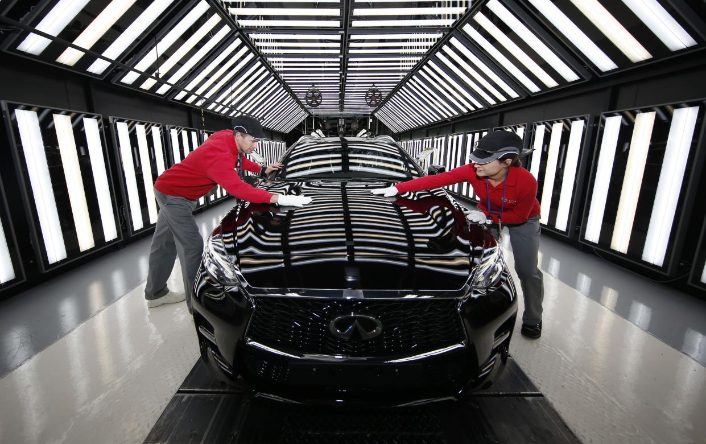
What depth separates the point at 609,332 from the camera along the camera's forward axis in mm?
2268

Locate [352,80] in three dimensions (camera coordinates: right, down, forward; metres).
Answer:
(-0.02, -4.17, 9.56)

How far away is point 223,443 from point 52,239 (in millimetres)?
3127

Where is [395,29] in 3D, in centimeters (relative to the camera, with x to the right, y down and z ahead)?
(68, -312, 525)

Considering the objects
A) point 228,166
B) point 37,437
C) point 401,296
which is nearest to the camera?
point 401,296

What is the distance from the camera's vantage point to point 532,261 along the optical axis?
2023 millimetres

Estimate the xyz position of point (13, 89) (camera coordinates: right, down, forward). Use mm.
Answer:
(-3192, -1243, 3043)

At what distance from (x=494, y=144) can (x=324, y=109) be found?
15668 mm

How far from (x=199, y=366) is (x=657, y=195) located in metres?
4.27

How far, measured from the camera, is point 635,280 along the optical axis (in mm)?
3273

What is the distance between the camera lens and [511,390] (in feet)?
5.42

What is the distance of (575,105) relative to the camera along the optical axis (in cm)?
466

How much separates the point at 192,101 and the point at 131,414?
6.73 m

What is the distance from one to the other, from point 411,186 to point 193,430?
67.8 inches

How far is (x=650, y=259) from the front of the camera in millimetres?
3271

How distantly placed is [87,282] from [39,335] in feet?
3.37

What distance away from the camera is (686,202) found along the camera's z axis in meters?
2.95

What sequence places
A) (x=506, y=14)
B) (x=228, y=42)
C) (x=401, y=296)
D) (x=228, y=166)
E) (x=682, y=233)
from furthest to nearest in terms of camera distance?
(x=228, y=42) > (x=506, y=14) > (x=682, y=233) > (x=228, y=166) > (x=401, y=296)

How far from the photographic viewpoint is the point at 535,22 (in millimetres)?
4016

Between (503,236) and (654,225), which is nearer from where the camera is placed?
(654,225)

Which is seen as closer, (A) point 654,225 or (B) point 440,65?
(A) point 654,225

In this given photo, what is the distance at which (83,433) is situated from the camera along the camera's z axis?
4.61ft
